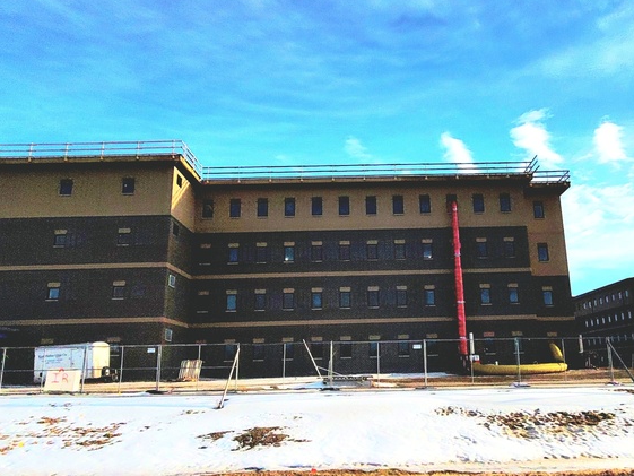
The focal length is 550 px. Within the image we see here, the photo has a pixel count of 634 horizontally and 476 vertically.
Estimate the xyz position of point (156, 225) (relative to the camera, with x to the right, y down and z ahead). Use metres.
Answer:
(-11.28, -0.76, 41.11)

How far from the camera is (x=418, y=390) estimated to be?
65.3 feet

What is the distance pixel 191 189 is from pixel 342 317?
16.3 metres

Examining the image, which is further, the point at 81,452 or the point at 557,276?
the point at 557,276

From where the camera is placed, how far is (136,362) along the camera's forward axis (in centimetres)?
3715

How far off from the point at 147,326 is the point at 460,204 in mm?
25851

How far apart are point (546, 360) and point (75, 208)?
3646 cm

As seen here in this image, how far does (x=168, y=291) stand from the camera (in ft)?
132

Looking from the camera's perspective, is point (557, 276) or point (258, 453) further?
point (557, 276)

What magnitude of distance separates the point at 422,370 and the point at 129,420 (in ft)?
87.2

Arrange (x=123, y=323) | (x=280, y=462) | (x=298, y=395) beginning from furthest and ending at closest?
1. (x=123, y=323)
2. (x=298, y=395)
3. (x=280, y=462)

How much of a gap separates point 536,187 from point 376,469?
40.0 m

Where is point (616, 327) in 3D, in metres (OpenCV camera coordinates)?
(35.16, 10.50, 59.89)

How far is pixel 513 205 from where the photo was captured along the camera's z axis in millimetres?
44553

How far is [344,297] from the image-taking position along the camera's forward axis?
43016 millimetres

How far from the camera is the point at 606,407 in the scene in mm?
15126

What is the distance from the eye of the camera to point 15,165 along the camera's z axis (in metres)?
43.4

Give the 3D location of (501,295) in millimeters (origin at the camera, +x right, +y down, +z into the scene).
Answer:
(14782, 4650, 41945)

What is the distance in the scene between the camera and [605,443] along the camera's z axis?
12.5 metres

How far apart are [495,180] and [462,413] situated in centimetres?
3269

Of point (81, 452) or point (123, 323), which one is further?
point (123, 323)

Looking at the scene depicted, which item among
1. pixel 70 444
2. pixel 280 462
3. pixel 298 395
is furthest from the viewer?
pixel 298 395

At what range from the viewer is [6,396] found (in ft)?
74.6
